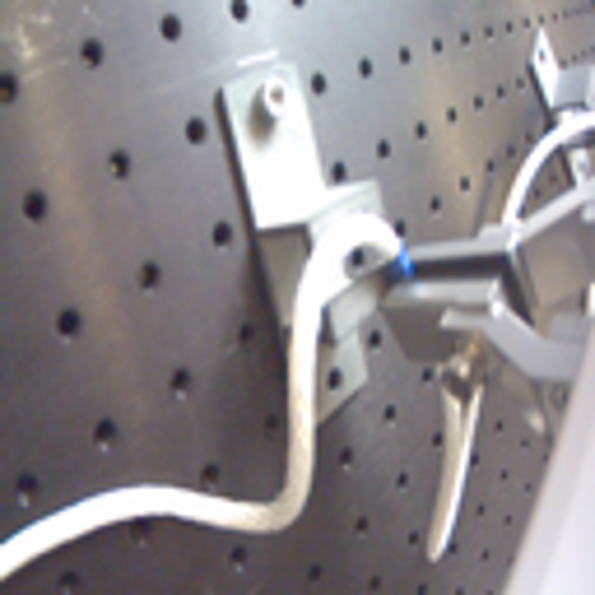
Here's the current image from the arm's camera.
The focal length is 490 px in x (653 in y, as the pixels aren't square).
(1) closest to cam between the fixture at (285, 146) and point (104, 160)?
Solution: Closer: point (104, 160)
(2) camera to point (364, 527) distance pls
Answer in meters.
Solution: The camera is 0.186 meters from point (364, 527).
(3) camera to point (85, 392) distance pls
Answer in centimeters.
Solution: Estimated at 12.0 centimeters.
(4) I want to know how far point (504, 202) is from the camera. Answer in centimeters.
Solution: About 24.0 centimeters.
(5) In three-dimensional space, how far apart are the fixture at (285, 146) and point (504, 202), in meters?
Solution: It's about 0.141 meters.
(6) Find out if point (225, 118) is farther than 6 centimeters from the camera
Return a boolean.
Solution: true
